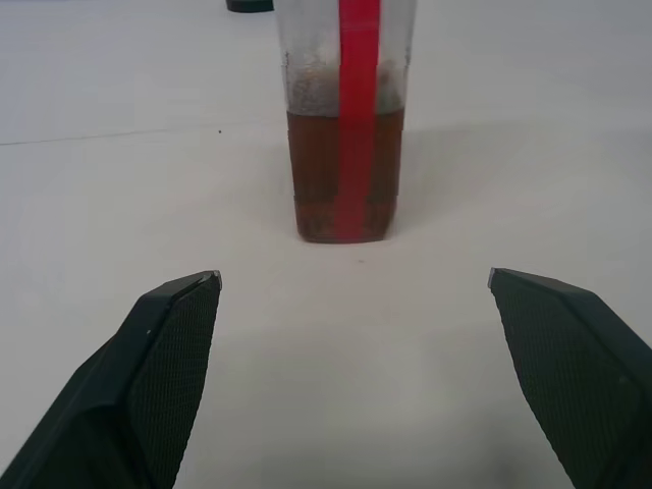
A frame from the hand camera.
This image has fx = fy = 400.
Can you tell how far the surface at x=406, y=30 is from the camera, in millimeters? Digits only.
144
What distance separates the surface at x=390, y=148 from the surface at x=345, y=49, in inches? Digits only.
1.5
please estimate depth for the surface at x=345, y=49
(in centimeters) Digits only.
12.6
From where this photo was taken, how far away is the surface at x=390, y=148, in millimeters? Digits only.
148
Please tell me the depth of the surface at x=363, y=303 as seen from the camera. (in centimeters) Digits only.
14.6
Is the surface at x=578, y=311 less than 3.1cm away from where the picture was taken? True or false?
false
